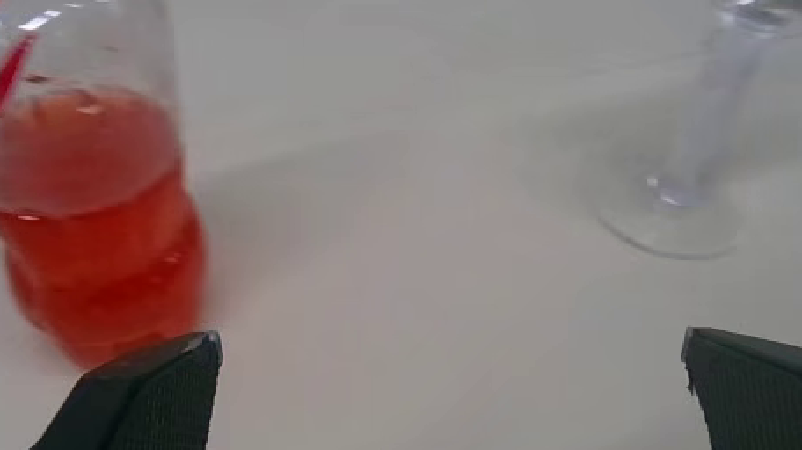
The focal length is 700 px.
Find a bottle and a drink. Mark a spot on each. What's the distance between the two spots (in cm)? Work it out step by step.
Bottle: pixel (34, 36), depth ≈ 16.3 cm
Drink: pixel (85, 199), depth ≈ 19.0 cm
Difference across the image ≈ 3.5 cm
Depth difference = 19.0 - 16.3 = 2.7 cm
Total distance = √(difference across the image² + depth difference²) = √(3.5² + 2.7²) = 4.4 cm
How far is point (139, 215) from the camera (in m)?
0.20
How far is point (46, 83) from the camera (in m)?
0.17
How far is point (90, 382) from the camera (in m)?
0.08
